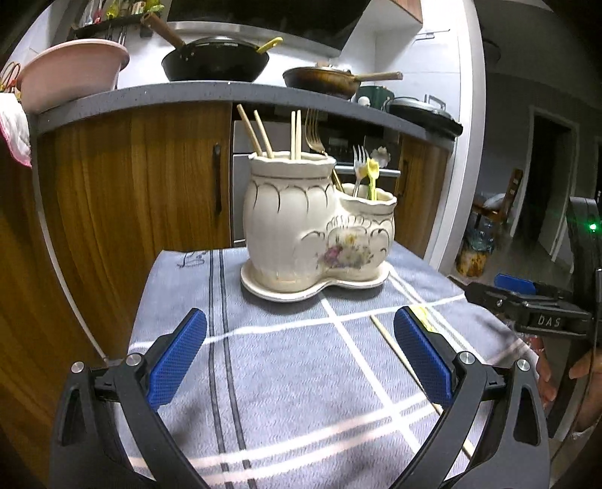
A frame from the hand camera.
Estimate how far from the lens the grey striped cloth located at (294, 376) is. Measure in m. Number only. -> 0.17
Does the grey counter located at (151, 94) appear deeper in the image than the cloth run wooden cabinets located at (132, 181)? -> no
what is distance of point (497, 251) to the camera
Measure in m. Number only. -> 1.74
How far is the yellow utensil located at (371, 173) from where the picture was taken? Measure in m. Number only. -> 0.27
